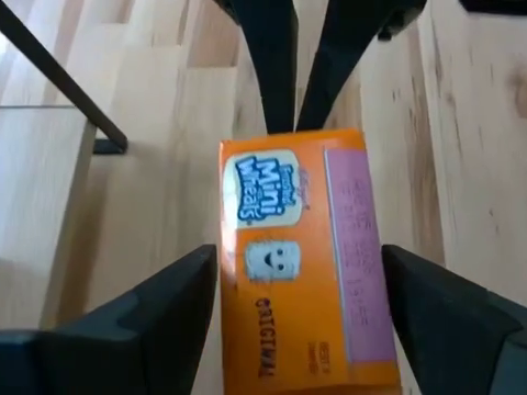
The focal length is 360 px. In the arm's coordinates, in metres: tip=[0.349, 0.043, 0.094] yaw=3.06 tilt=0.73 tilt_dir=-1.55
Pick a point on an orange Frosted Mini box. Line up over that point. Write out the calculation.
Orange Frosted Mini box: at (306, 317)
Where the gripper would land: (304, 262)
Offset right in the image ≈ 0.000 m
Offset up in the image ≈ -0.017 m
Image right, in the arm's axes = (cos(yaw), sin(yaw)) = (cos(3.06), sin(3.06)) = (-0.997, 0.082)
Image up, in the arm's axes = (-sin(yaw), cos(yaw)) = (-0.082, -0.997)
Move = offset right × image right + offset up × image up = 0.000 × (-0.997, 0.082) + (-0.017) × (-0.082, -0.997) = (0.001, 0.017) m
New position = tip + move = (0.349, 0.043) + (0.001, 0.017) = (0.350, 0.060) m
Length of the move = √(0.001² + 0.017²) = 0.017 m
Lined up before the move (within 0.02 m)? 0.017 < 0.02, so yes
